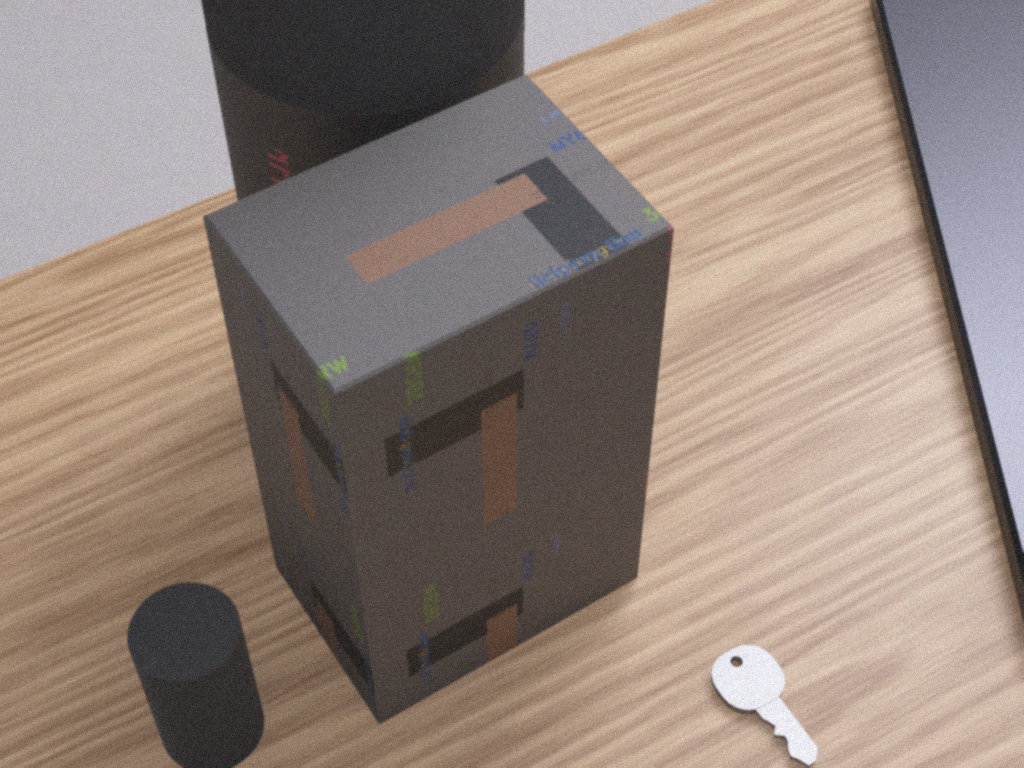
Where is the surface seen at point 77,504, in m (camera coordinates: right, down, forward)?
(-0.141, 0.039, 0.558)

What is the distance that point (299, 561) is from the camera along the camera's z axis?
1.653 feet

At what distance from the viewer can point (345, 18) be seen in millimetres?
421

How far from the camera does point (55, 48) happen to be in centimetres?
200.1

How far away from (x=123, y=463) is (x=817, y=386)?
235 mm

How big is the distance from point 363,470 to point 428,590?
70 mm

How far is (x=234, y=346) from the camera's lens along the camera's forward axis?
17.73 inches

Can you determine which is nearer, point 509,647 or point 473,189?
point 473,189

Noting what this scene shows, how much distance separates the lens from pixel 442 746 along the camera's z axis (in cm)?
50.5

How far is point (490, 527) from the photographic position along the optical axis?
18.26 inches

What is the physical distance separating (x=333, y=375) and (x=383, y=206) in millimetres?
53

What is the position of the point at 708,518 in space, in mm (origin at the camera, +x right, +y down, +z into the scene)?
(63, 43, 554)

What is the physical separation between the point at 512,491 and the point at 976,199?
257mm

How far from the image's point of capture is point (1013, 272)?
0.603 meters

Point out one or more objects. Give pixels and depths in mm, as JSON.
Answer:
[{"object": "box", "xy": [448, 384], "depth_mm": 405}, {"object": "cylinder", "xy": [197, 675], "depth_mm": 456}]

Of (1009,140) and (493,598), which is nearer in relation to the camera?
(493,598)

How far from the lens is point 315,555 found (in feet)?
1.572

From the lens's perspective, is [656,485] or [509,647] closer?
[509,647]
